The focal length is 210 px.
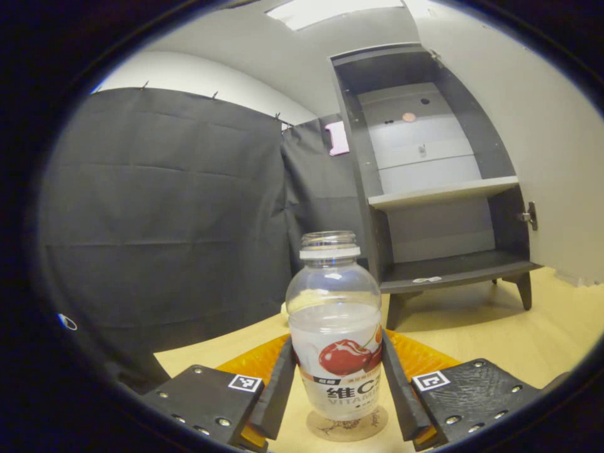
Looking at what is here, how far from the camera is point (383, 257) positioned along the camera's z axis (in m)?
0.460

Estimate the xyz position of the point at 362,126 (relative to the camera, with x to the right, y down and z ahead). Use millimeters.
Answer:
(182, -371, 555)

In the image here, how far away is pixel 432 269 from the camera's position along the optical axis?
41.7 cm

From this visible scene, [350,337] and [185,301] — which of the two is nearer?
[350,337]

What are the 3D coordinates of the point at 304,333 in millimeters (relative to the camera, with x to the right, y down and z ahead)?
(0, 70, 102)

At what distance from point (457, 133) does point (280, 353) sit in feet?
2.743

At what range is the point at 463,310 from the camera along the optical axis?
0.351 metres

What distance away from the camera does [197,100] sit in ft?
3.117

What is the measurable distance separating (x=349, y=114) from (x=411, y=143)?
313mm

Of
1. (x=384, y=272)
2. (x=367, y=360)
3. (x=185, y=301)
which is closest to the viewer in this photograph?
(x=367, y=360)

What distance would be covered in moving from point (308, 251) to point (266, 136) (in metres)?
1.468

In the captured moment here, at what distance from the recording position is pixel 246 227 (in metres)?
1.053

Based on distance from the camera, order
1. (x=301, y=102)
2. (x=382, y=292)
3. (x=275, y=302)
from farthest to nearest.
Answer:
(x=301, y=102)
(x=275, y=302)
(x=382, y=292)

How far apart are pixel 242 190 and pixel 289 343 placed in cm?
107.0

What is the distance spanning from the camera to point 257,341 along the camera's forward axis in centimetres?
42.6

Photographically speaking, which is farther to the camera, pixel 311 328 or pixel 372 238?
pixel 372 238

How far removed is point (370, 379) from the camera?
92 millimetres

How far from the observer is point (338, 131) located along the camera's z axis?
1.279 m

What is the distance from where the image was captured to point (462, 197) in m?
0.402

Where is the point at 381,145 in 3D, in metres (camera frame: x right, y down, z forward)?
(0.285, -0.347, 0.647)

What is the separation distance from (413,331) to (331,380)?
1.257ft

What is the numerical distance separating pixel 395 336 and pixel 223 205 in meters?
1.023

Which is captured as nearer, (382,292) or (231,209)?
(382,292)
